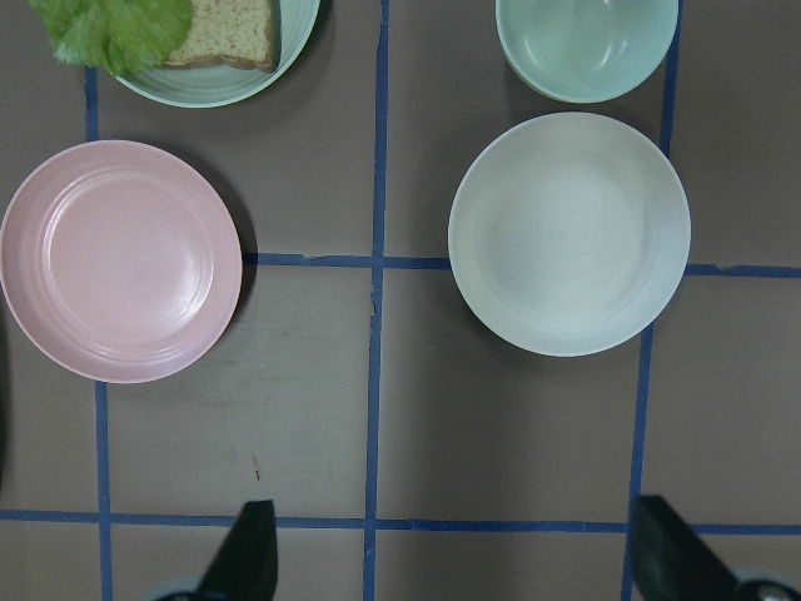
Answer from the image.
If the photo were rotated a quarter turn counterclockwise, would the cream plate located at (x=571, y=234) end up nearer the top or bottom?
A) top
B) bottom
Answer:
A
Does the cream plate located at (x=571, y=234) fall inside the left half of the frame?
A) yes
B) no
Answer:
B
